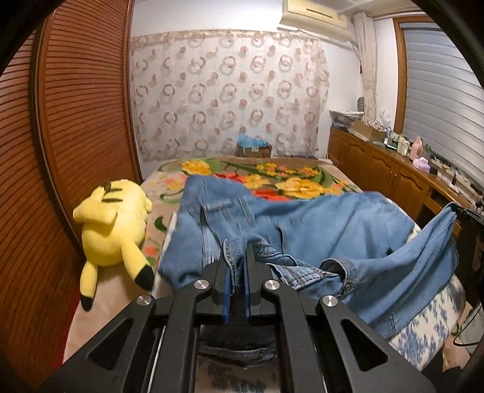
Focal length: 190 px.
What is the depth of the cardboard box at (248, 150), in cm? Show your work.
Physical span ≈ 37.3 cm
Edges: (236, 150), (271, 151)
Apparent span = √((271 − 236)² + (151 − 150)²) = 35 px
Depth = focal length × physical span / apparent span = 190 × 37.3 / 35 = 202.5 cm
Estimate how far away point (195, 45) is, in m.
1.384
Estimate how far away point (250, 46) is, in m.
1.449
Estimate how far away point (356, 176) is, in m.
1.674
